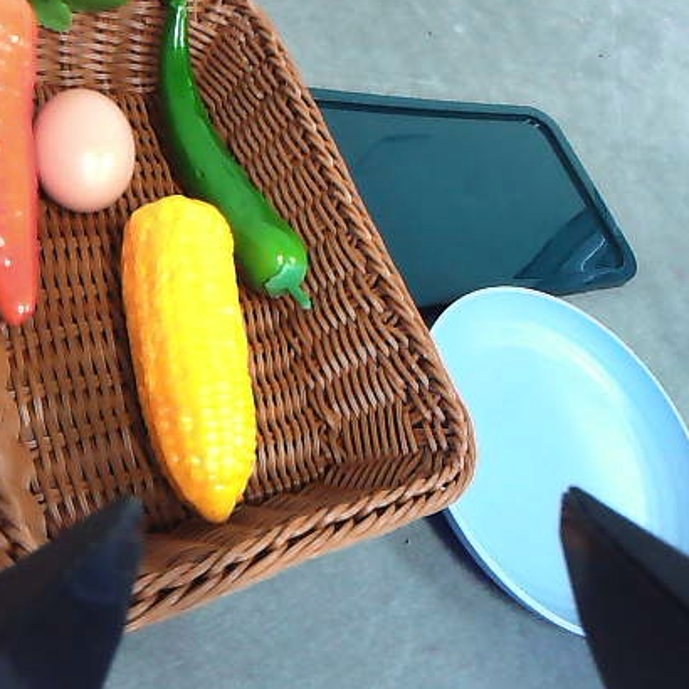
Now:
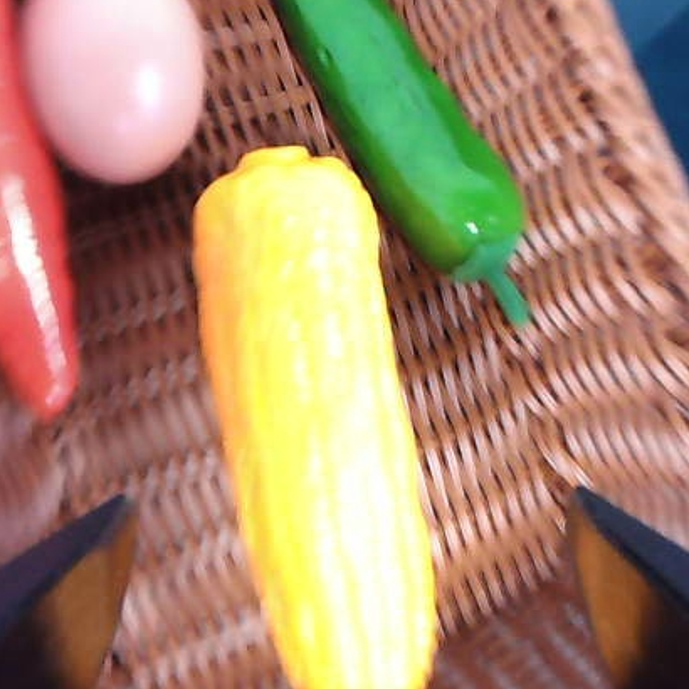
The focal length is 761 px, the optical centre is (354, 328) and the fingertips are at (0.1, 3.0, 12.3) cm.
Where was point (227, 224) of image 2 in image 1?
[154, 220]
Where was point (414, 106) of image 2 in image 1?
[249, 201]
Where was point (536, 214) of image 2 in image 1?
[314, 269]
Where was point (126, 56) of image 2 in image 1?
[96, 141]
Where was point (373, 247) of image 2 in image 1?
[232, 247]
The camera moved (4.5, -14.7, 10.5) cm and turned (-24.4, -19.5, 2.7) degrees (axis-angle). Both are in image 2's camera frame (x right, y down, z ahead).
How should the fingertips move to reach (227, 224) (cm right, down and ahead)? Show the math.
Match in image 1: (154, 220)
Lens distortion: small
With the camera's turn undone = (154, 220) rotated by (24.4, 19.5, -2.7) degrees = (397, -143)
Disparity in y = -143 − 224 = -367 px
Pixels from centre = -143 − 328 = -471 px
Depth = (focal length × move down − pixels from centre × move ahead) ÷ disparity = (761 × (-14.7) − (-471) × 10.5) ÷ (-367) = (-11186.7 − (-4945.5)) ÷ (-367) = -6241.2 ÷ (-367) = 17.0 cm
Right of the camera = (x − centre x) × depth ÷ focal length = (227 − 354) × 17.0 ÷ 761 = -2.8 cm
Down from the camera = (y − centre y) × depth ÷ focal length = (224 − 328) × 17.0 ÷ 761 = -2.3 cm
Offset = (right, down, depth) − fingertips = (-2.8, -2.3, 17.0) − (0.1, 3.0, 12.3) = (-2.9, -5.3, 4.7) cm
Between the fingers? no
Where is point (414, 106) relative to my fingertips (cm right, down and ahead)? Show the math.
Match in image 1: (249, 201)
Lens distortion: small
With the camera's turn undone = (249, 201) rotated by (24.4, 19.5, -2.7) degrees = (504, -190)
Disparity in y = -190 − 106 = -296 px
Pixels from centre = -190 − 328 = -518 px
Depth = (focal length × move down − pixels from centre × move ahead) ÷ disparity = (761 × (-14.7) − (-518) × 10.5) ÷ (-296) = (-11186.7 − (-5439)) ÷ (-296) = -5747.7 ÷ (-296) = 19.4 cm
Right of the camera = (x − centre x) × depth ÷ focal length = (414 − 354) × 19.4 ÷ 761 = 1.5 cm
Down from the camera = (y − centre y) × depth ÷ focal length = (106 − 328) × 19.4 ÷ 761 = -5.7 cm
Offset = (right, down, depth) − fingertips = (1.5, -5.7, 19.4) − (0.1, 3.0, 12.3) = (1.4, -8.7, 7.1) cm
Between the fingers? no
